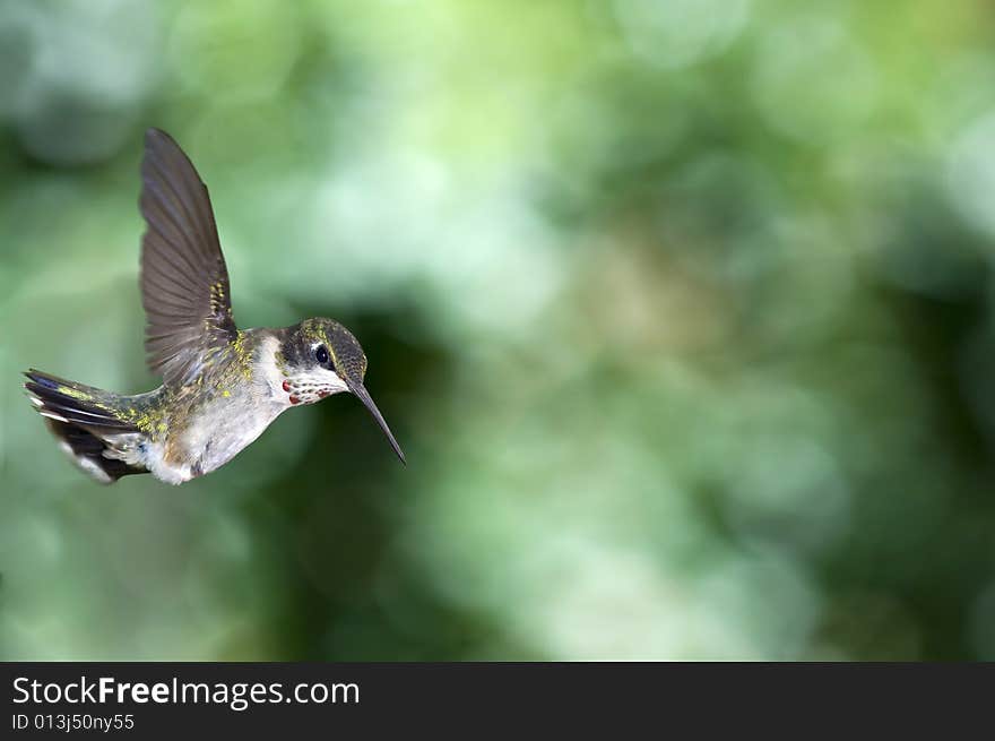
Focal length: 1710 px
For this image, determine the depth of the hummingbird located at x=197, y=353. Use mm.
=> Seen from the camera, the hummingbird located at x=197, y=353 lies at a depth of 300 mm.
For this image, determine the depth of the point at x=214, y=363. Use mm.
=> Seen from the camera, the point at x=214, y=363 lies at a depth of 296 mm.
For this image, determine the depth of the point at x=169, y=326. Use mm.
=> Seen from the camera, the point at x=169, y=326 lies at a depth of 294 mm.
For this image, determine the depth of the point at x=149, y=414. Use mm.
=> Seen from the camera, the point at x=149, y=414 lies at a depth of 305 mm.
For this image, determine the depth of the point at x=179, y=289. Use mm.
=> Seen from the camera, the point at x=179, y=289 lies at a depth of 297 mm.
